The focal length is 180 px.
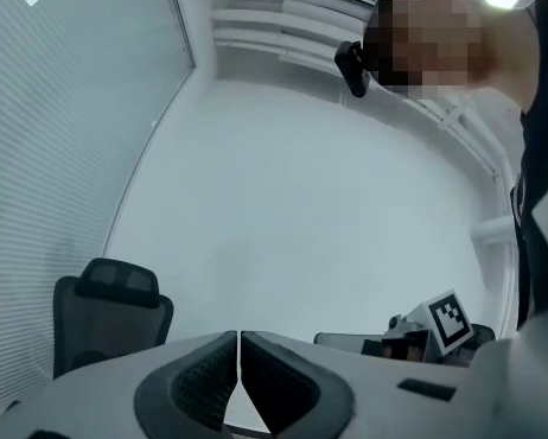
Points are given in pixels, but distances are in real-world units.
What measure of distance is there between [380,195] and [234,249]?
108.1 centimetres

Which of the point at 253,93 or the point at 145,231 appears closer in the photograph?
the point at 145,231

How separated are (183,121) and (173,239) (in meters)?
0.84

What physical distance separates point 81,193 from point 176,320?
840 millimetres

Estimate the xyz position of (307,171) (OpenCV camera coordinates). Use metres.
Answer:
(0.228, -0.320, 1.208)

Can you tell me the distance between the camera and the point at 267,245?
104.3 centimetres

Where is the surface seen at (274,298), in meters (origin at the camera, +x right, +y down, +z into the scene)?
(0.014, 0.449, 0.969)

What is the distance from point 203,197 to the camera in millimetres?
1063

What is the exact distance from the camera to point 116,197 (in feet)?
2.24

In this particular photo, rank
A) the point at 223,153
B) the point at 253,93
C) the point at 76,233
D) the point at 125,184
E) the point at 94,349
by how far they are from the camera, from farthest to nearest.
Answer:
the point at 253,93 → the point at 223,153 → the point at 125,184 → the point at 76,233 → the point at 94,349

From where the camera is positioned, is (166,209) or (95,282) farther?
(166,209)

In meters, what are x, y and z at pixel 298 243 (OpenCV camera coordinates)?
(0.147, 0.143, 1.072)

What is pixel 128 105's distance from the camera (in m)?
0.60

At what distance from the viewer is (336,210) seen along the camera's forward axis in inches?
45.80

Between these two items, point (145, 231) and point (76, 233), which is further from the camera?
point (145, 231)

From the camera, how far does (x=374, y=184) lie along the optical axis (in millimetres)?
1265

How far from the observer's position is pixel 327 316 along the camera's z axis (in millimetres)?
987

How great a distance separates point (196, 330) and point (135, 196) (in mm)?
856

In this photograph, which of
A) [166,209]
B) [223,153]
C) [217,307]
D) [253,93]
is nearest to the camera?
[217,307]

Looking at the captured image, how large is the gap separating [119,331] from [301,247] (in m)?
1.02

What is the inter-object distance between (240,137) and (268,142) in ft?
0.67

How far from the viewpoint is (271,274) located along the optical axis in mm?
1001

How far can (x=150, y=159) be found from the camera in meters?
0.86
